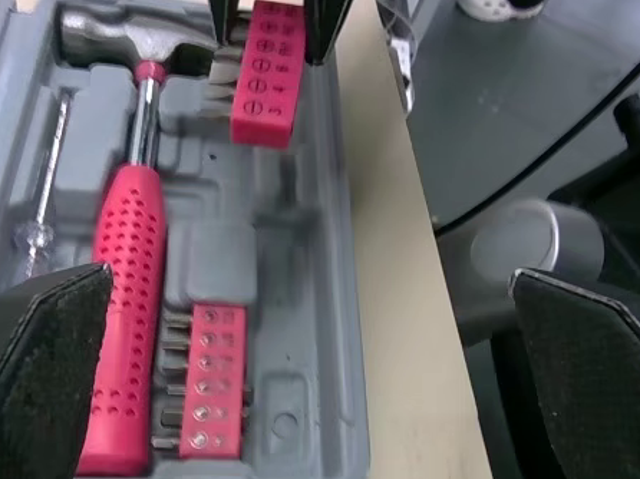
Q: If a gripper meant to grasp the leftmost of the pink dotted handle at (x=264, y=106) or the pink perforated handle at (x=131, y=223) in the image slipped onto the other one, which did it end up grasping?
A: the pink dotted handle
Q: Reading the objects left to right like words in a sentence, does the pink perforated handle at (x=131, y=223) come before or after the pink dotted handle at (x=264, y=106)?
A: before
Q: If the robot collected items in top-down order as shown in the photo, which of the pink perforated handle at (x=131, y=223) or the pink dotted handle at (x=264, y=106) would be collected earlier?
A: the pink dotted handle
